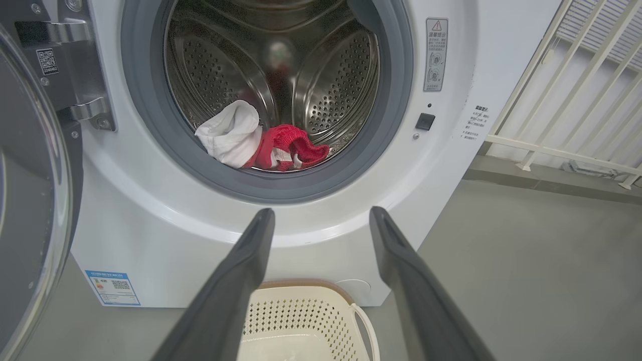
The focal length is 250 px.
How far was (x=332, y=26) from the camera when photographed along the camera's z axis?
1.665 ft

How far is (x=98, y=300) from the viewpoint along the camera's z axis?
1.556 feet

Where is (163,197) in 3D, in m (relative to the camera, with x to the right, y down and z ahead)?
(-0.220, 0.032, 0.345)

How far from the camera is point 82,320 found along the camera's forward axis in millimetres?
439

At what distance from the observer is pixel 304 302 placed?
0.475 metres

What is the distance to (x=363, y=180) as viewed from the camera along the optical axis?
376mm

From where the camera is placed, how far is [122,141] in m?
0.295

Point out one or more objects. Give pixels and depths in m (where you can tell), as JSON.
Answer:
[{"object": "clothes", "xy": [266, 143], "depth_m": 0.400}, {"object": "open door", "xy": [30, 200]}]

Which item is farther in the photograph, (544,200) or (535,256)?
(544,200)

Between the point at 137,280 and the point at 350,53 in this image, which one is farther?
the point at 350,53

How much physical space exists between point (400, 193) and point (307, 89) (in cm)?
36.2

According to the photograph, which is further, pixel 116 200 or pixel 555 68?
pixel 555 68

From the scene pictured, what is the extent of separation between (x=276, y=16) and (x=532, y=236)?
118.9cm

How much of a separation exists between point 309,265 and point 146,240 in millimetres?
267

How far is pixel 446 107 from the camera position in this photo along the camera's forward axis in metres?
0.319

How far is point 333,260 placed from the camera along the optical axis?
1.470 feet

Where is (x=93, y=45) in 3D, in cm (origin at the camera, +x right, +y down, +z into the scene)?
(-22.6, -13.1, 23.2)

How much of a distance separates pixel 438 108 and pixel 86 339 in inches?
27.72
